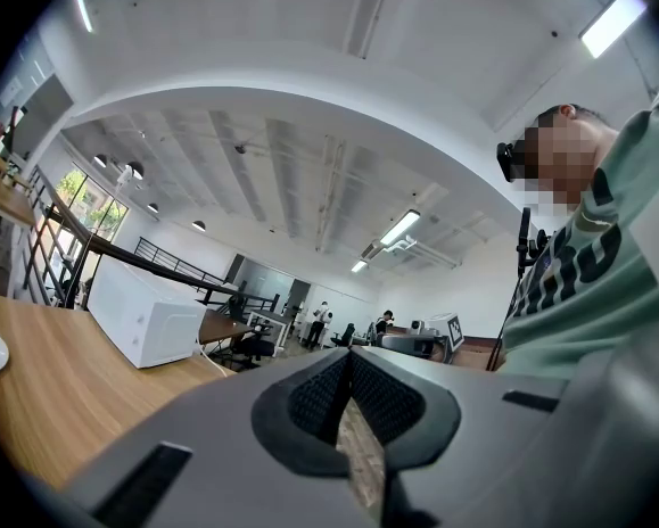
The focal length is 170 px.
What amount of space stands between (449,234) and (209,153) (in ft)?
18.997

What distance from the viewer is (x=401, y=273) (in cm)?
508.2

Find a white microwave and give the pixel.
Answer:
(145,314)

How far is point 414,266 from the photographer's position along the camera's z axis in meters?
4.362

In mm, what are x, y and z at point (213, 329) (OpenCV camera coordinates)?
(-951, 530, 1227)

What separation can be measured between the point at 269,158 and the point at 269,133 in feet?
2.838

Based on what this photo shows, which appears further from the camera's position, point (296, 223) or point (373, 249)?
point (296, 223)

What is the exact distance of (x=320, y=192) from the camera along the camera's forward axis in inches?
145.29

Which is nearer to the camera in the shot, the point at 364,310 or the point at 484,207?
the point at 484,207

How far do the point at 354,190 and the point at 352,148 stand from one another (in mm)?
909

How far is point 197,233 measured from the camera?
5571 millimetres

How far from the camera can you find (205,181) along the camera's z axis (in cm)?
445.1

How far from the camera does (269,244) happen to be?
18.877 ft

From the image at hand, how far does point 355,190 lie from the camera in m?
3.082

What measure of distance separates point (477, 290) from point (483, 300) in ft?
0.743

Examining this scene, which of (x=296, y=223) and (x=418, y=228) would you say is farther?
(x=296, y=223)

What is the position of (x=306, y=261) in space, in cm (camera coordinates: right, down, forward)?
(-76.6, -9.3, 574.3)

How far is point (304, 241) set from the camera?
5850 millimetres
